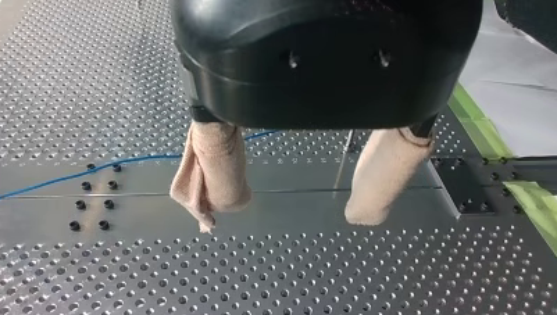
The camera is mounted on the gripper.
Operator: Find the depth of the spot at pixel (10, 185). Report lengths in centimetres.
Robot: 49.3
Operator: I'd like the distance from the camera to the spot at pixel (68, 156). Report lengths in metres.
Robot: 0.537
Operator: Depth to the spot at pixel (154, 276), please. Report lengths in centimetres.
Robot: 42.2
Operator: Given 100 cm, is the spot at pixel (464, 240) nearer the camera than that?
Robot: yes
